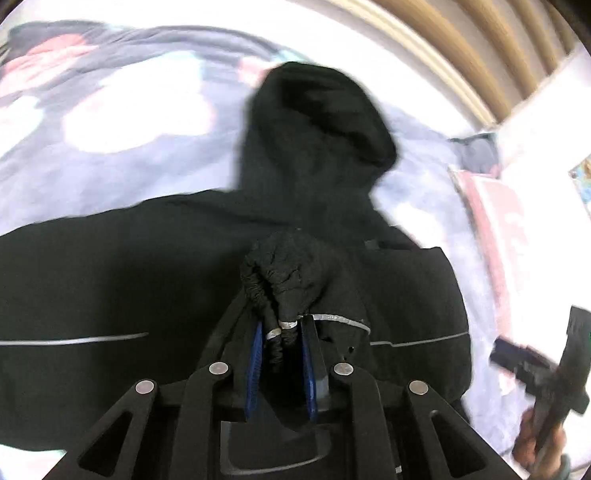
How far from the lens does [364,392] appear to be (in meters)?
0.062

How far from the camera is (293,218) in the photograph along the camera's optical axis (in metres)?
0.271

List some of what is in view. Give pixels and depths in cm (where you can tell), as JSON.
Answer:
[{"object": "sleeve", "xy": [285, 271], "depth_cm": 11.7}, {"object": "pink-edged pillow", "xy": [499, 223]}, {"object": "large black hooded jacket", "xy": [130, 287]}, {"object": "wooden headboard", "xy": [448, 36]}, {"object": "bed", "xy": [138, 116]}]

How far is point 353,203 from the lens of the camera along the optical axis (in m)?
0.331

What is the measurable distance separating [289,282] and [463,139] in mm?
1082

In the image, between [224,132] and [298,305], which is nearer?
[298,305]

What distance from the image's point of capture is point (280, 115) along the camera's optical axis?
332mm

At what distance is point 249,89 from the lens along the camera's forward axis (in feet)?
1.247

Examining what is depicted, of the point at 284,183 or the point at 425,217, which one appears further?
the point at 425,217

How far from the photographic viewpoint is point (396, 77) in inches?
23.78

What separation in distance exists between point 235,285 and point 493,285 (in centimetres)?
75.2

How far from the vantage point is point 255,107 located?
0.320 metres

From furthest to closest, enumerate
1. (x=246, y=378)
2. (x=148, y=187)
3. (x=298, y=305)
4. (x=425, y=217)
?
(x=425, y=217) → (x=148, y=187) → (x=298, y=305) → (x=246, y=378)

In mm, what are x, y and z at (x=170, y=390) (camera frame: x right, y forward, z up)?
(-40, 62, -49)

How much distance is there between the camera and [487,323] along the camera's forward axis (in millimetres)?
488

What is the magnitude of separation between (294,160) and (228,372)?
273mm

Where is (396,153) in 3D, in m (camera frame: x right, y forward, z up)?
(0.178, 0.387, 0.152)

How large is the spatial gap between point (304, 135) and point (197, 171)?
0.602 feet
